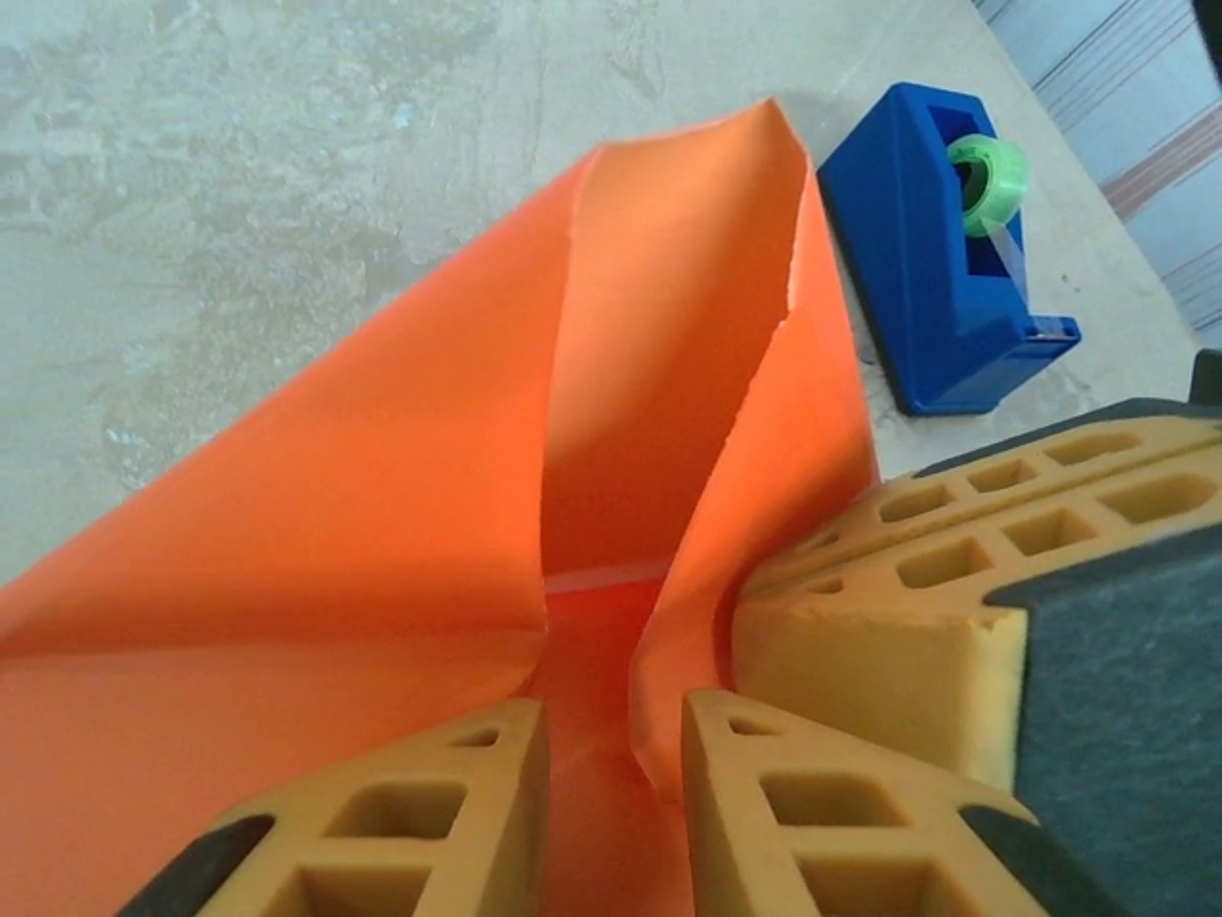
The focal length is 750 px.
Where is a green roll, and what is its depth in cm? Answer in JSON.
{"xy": [990, 167], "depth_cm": 34.0}
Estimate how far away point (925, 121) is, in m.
0.348
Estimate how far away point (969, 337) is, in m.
0.331
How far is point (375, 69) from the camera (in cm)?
32.7
